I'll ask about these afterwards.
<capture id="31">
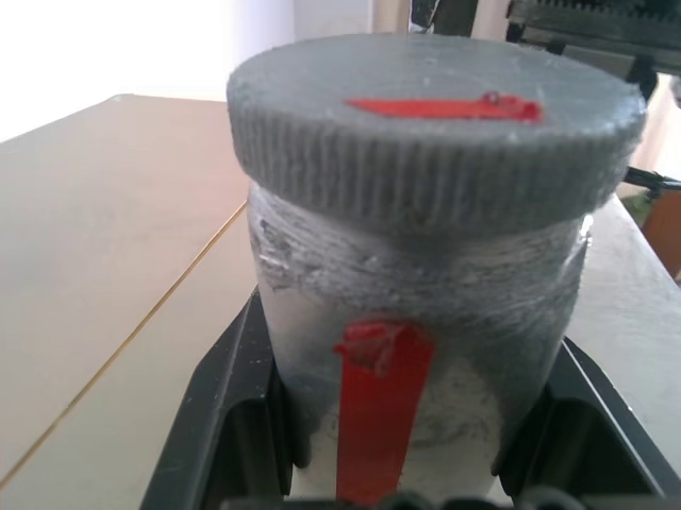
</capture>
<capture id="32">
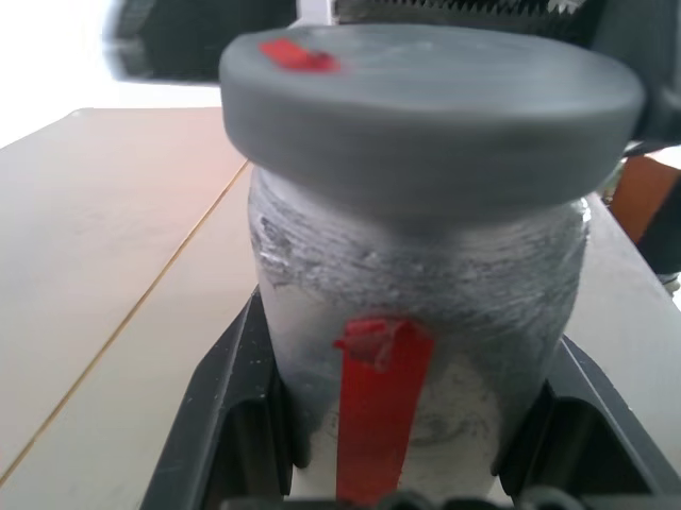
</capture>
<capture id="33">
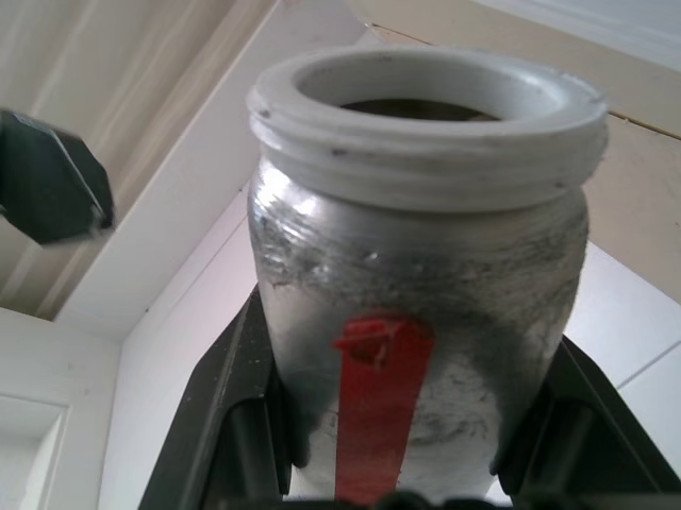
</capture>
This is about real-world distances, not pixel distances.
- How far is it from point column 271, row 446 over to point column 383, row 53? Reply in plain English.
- About 61 mm, straight-line.
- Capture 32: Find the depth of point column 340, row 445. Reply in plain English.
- 61 mm.
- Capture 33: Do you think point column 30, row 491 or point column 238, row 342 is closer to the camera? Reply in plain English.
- Point column 238, row 342, by the look of it.
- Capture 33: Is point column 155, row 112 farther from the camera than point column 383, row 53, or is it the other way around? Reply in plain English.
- It would be point column 155, row 112.
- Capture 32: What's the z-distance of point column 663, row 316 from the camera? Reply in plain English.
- It's roughly 283 mm from the lens.
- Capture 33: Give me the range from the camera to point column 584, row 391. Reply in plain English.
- Somewhere near 62 mm.
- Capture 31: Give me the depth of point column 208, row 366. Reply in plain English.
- About 64 mm.
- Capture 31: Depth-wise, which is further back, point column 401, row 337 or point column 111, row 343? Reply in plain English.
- Probably point column 111, row 343.
